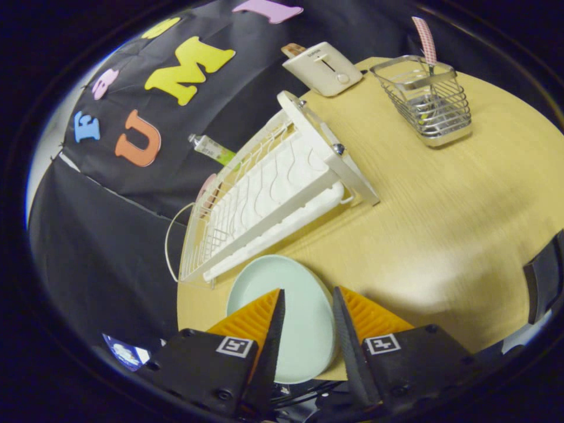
Prompt: I need to know: is the table at <456, 235> over 20 cm from the camera?
[A] No [B] Yes
Response: A

Prompt: Which has the larger distance to the camera, the spot at pixel <353, 176> or the tube at <211, 148>?
[A] the tube at <211, 148> [B] the spot at pixel <353, 176>
Response: A

Prompt: Distance from the table at <456, 235> to the tube at <211, 148>?
[A] 59.1 cm [B] 34.6 cm
Response: A

